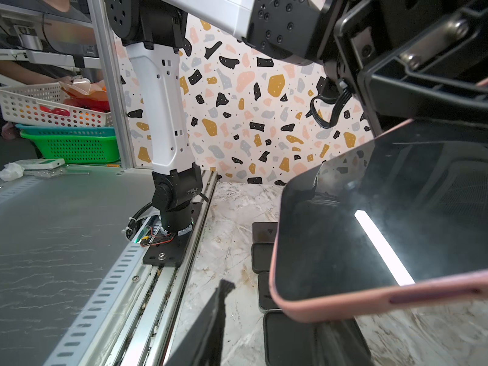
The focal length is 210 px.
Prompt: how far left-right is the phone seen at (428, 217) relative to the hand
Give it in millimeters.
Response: 52 millimeters right

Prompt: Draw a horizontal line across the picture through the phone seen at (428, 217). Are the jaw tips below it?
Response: yes

